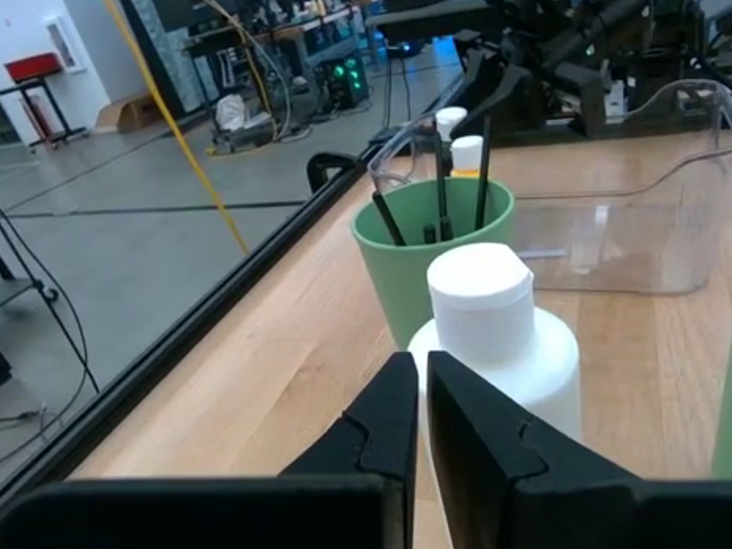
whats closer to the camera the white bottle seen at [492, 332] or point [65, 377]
white bottle seen at [492, 332]
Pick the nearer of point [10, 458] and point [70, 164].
point [10, 458]
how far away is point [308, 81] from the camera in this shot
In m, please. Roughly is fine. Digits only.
4.6
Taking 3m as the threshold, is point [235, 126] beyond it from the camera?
yes
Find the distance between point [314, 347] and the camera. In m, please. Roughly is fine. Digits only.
0.4
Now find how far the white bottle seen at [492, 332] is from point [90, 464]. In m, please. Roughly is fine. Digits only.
0.3
